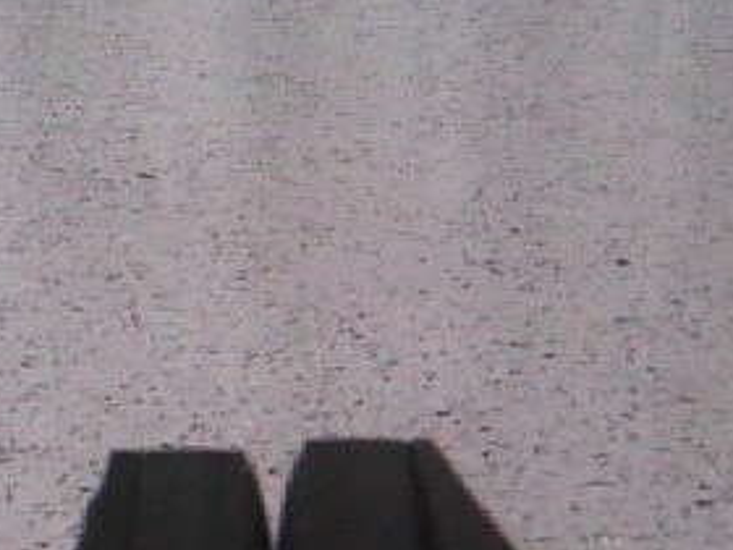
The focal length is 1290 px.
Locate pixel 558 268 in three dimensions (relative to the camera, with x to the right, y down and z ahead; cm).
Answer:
(4.4, -0.2, 30.4)

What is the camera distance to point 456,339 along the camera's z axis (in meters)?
0.278

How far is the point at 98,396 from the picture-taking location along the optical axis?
259mm

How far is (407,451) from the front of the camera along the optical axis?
10.7cm

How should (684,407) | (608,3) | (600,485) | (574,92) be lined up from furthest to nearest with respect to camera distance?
(608,3) > (574,92) > (684,407) > (600,485)

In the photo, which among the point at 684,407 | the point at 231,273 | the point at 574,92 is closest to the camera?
the point at 684,407

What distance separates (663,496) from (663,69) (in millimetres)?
201

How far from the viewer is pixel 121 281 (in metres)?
0.298

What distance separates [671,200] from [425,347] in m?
0.092

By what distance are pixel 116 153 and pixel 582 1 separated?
0.190 meters

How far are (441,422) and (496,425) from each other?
0.41 inches

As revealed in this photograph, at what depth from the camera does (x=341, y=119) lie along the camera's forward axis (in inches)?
14.80

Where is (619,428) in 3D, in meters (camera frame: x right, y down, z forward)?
(0.047, 0.029, 0.254)

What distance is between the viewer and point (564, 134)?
0.367 metres

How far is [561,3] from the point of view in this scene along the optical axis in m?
0.459

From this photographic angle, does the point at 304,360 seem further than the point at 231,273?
No

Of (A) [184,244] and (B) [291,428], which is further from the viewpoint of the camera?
(A) [184,244]

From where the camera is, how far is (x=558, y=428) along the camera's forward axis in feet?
0.831

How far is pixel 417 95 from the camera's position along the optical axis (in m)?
0.391

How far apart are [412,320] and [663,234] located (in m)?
0.072

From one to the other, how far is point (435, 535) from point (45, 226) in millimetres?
243

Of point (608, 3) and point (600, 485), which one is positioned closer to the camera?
point (600, 485)

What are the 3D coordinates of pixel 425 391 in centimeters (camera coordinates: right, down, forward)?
(1.2, 2.3, 26.3)
